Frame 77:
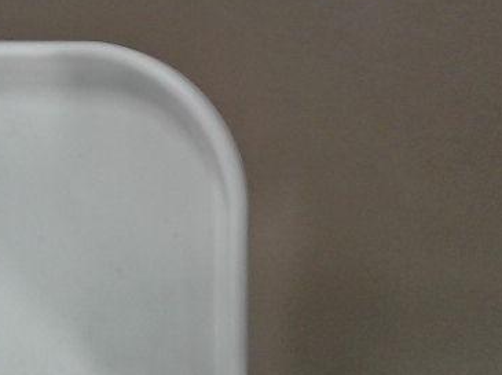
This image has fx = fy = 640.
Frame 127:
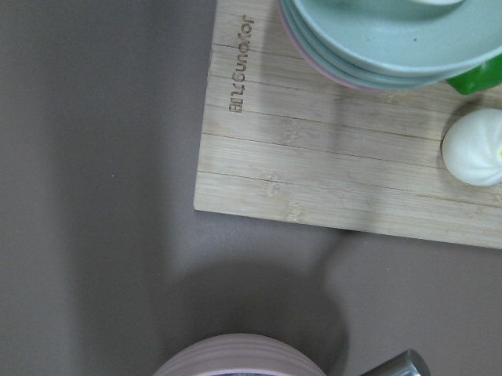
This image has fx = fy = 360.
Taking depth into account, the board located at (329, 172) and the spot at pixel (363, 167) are 1.1 inches apart.
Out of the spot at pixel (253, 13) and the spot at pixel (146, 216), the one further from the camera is the spot at pixel (146, 216).
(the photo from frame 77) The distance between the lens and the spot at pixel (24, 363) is 7.6 inches.
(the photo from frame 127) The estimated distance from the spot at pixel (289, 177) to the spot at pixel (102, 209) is 6.4 inches.
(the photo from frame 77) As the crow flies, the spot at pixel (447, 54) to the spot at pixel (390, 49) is 0.7 inches.
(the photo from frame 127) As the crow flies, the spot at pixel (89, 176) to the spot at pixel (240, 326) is 7.6 inches.
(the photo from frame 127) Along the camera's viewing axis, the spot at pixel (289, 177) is 11.7 inches out.
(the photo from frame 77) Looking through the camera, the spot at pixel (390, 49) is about 8.1 inches away.
